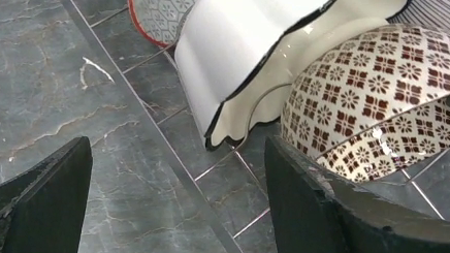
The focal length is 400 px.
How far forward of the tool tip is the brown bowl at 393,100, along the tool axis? 1.2 centimeters
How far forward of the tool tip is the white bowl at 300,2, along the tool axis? 3.1 centimeters
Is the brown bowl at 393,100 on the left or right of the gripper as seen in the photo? right
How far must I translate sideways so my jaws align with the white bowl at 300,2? right by 4.3 centimeters
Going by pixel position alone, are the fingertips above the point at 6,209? yes
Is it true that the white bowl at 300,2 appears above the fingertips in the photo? yes
